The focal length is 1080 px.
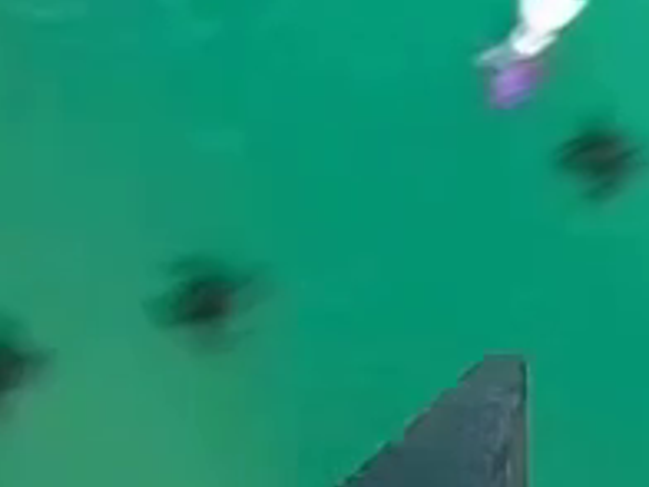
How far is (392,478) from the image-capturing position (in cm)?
7.8

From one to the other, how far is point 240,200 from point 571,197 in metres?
0.113

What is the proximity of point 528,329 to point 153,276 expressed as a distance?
12.4 centimetres

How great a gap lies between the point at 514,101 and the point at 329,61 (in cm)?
6.6

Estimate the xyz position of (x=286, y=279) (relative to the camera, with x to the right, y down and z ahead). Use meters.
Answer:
(-0.011, 0.012, 0.368)

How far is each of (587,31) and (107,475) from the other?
222 millimetres

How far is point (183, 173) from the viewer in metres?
0.379

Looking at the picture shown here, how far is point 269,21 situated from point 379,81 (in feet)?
0.143

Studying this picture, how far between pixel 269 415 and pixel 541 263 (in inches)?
4.05

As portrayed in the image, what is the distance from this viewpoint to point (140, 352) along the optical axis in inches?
14.35

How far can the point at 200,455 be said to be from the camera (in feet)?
1.166

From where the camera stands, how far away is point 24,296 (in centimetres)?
37.1

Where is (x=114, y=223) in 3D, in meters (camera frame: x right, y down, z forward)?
(-0.066, -0.007, 0.376)

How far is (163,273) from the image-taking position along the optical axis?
0.371 metres

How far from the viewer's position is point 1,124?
386 mm

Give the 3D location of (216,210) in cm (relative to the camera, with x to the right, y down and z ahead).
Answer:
(-3.4, -1.1, 37.5)

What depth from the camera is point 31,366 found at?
0.365 metres

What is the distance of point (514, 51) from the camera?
0.382 metres
